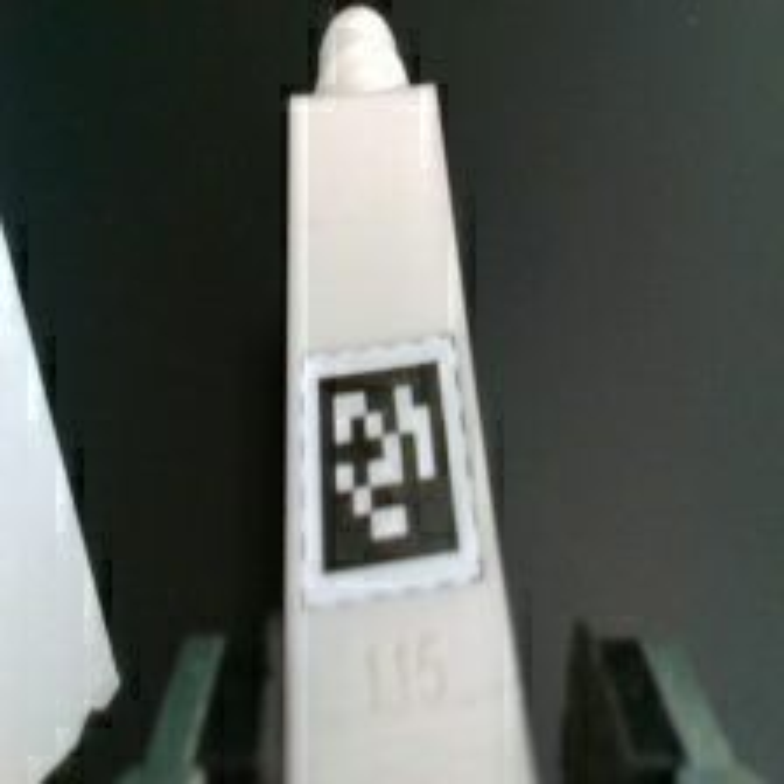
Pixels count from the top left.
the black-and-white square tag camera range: 83 millimetres.
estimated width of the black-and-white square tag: 24 millimetres.
